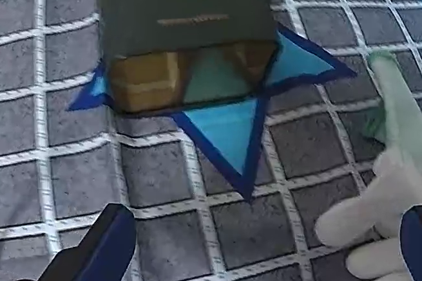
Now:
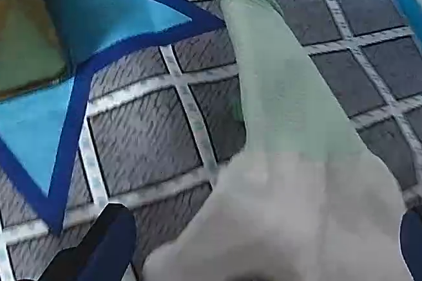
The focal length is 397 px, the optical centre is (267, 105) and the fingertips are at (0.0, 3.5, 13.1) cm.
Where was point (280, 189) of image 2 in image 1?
[405, 183]
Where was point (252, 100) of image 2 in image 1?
[394, 127]
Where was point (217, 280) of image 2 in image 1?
[354, 235]
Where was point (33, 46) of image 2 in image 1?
[227, 73]
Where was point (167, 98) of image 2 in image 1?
[324, 118]
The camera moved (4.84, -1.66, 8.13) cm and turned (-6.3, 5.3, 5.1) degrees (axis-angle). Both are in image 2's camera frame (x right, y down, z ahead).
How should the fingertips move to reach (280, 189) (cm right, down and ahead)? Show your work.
Match in image 1: (405, 183)
Lens distortion: too large to triangulate
Estimated depth ~ 11.7 cm
Right of the camera = (x - centre x) * depth / focal length = (280 - 267) * 11.7 / 397 = 0.4 cm
Down from the camera = (y - centre y) * depth / focal length = (189 - 105) * 11.7 / 397 = 2.5 cm
Offset = (right, down, depth) - fingertips = (0.4, 2.5, 11.7) - (0.0, 3.5, 13.1) = (0.4, -1.0, -1.4) cm
Between the fingers? maybe
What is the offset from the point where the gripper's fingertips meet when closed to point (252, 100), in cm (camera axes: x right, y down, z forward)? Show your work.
Match in image 1: (394, 127)
Lens distortion: small
Corrected for the turn = (394, 127) rotated by (6.3, -5.3, -5.1) degrees = (354, 74)
Shift in x = 354 - 252 = 102 px
Pixels from centre = 354 - 267 = 87 px
Depth = (focal length * move right - pixels from centre * move ahead) / shift = (397 * 4.84 - 87 * 8.13) / 102 = (1921.48 - 707.31) / 102 = 1214.17 / 102 = 11.9 cm
Right of the camera = (x - centre x) * depth / focal length = (252 - 267) * 11.9 / 397 = -0.4 cm
Down from the camera = (y - centre y) * depth / focal length = (100 - 105) * 11.9 / 397 = -0.1 cm
Offset = (right, down, depth) - fingertips = (-0.4, -0.1, 11.9) - (0.0, 3.5, 13.1) = (-0.4, -3.6, -1.2) cm
Between the fingers? no
